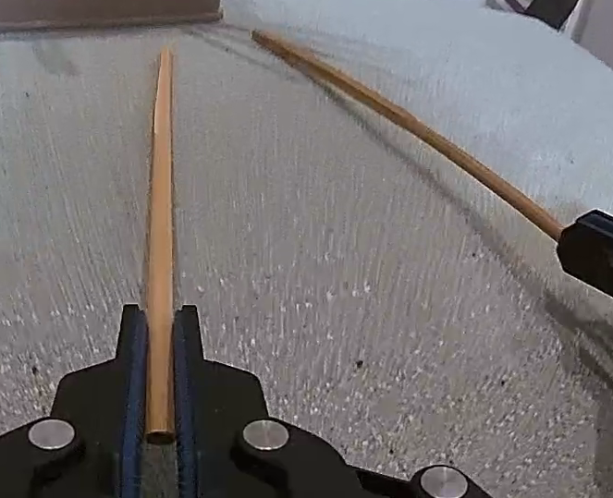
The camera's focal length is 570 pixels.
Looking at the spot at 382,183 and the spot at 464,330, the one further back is the spot at 382,183.
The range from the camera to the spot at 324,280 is 18.8 cm.
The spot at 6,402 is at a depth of 12.4 cm.
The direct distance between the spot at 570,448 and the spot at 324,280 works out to 10.0 cm.
